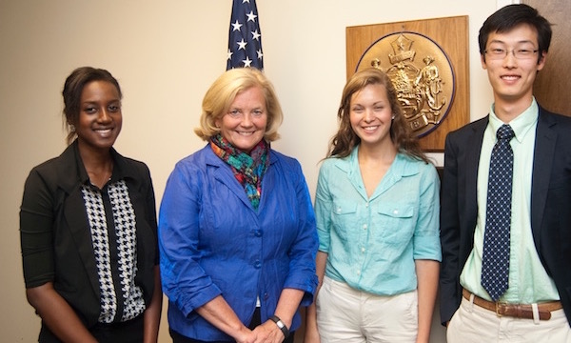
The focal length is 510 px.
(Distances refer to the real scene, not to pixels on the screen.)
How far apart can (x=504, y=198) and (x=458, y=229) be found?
10.6 inches

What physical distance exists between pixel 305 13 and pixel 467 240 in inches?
55.7

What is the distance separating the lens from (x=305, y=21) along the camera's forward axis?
263 cm

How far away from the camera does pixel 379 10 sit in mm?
2461

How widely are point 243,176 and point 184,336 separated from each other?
1.96ft

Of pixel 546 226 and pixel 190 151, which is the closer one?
pixel 546 226

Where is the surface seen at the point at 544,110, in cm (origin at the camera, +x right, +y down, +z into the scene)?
(93, -22, 183)

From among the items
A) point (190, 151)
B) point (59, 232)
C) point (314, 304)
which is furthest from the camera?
point (190, 151)

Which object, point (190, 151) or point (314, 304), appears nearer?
point (314, 304)

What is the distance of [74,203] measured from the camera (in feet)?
5.34

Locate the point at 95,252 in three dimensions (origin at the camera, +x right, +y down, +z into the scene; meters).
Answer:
(-0.61, 0.26, 1.66)

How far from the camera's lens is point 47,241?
1.59m

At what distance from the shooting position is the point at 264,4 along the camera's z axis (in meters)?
2.72

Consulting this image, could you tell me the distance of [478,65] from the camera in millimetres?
2301

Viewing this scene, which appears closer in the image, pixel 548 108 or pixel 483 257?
pixel 483 257

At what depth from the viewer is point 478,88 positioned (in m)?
2.31

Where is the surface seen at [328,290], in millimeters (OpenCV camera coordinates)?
(175, 478, 2062)

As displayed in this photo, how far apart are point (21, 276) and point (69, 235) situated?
87.2 inches

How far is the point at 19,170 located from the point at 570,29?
333cm

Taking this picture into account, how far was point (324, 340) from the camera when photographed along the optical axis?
6.74 ft

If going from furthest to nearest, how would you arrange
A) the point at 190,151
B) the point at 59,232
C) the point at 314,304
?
the point at 190,151 > the point at 314,304 > the point at 59,232

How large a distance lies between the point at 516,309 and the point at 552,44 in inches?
44.5

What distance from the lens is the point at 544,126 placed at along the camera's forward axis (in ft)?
5.81
